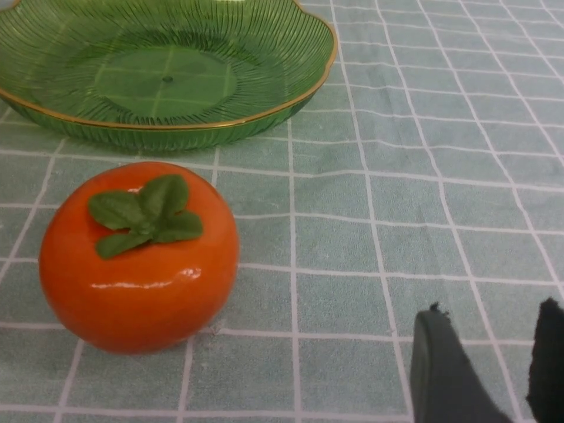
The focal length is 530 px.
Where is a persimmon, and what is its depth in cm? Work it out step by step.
Position in the image: (138, 258)
Opposite edges: (47, 300), (233, 215)
Span in pixels = sqrt((233 - 47)**2 + (300 - 215)**2) = 205 px
Actual span ~ 8.2 cm
Depth = focal length * actual span / span in pixels = 530 * 8.2 / 205 = 21.2 cm
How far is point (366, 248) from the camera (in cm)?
29.5
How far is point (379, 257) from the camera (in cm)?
29.1
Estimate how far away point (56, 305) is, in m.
0.207
